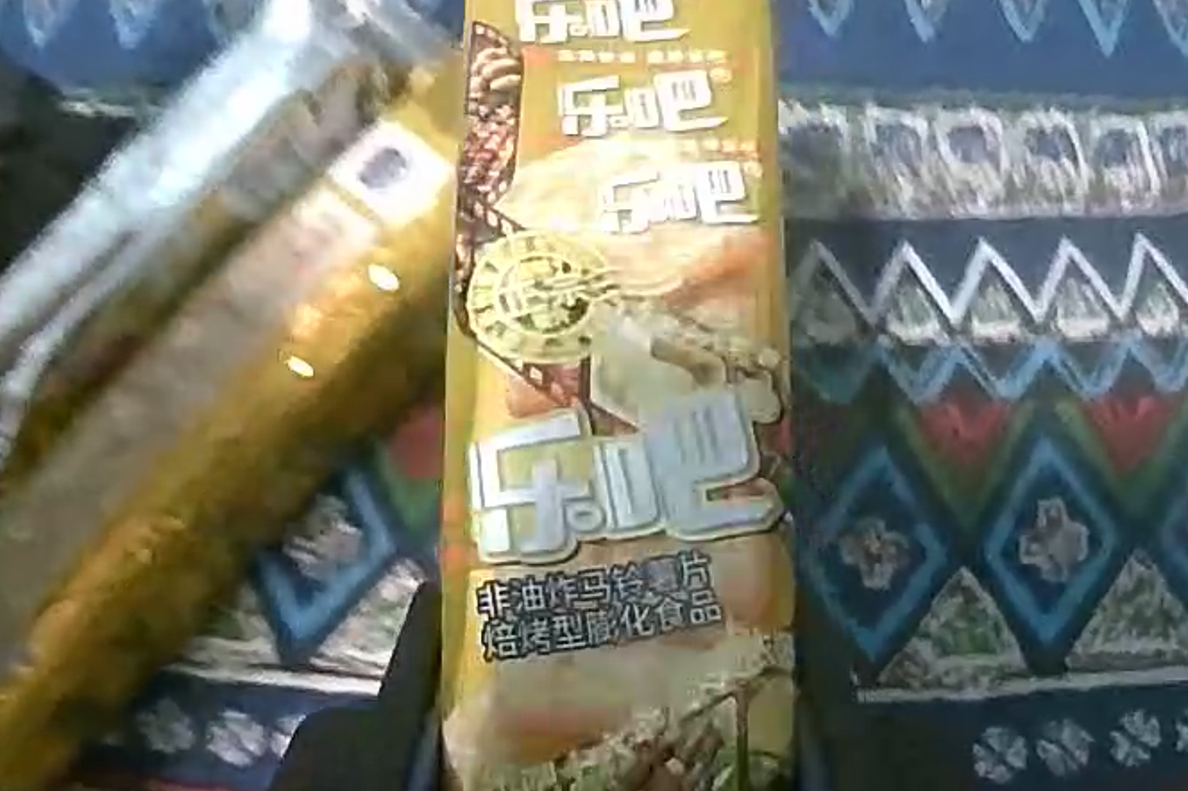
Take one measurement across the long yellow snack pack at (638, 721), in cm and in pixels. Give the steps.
True size: about 3.3 cm
Edges: (442, 721), (791, 721)
Apparent size = 791 - 442 = 349 px
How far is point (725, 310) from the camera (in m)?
0.118
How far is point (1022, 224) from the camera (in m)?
0.232
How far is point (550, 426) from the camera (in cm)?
11.2
